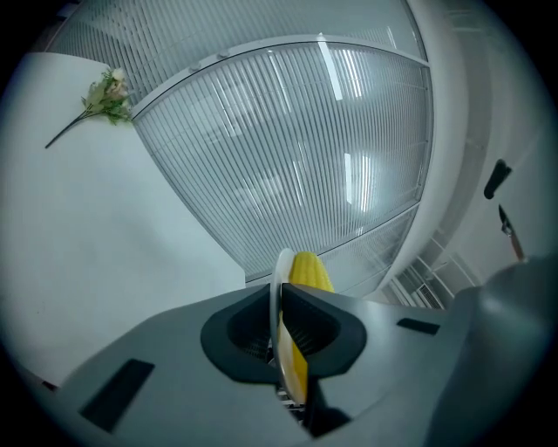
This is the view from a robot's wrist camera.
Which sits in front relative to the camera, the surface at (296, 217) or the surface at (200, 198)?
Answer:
the surface at (200, 198)
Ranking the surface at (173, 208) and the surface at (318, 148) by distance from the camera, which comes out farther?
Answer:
the surface at (318, 148)
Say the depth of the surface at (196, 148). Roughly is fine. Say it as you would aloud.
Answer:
forty centimetres
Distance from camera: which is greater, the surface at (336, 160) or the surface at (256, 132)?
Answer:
the surface at (336, 160)
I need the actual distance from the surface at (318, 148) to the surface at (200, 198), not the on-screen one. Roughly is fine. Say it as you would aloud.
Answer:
fifty-four centimetres
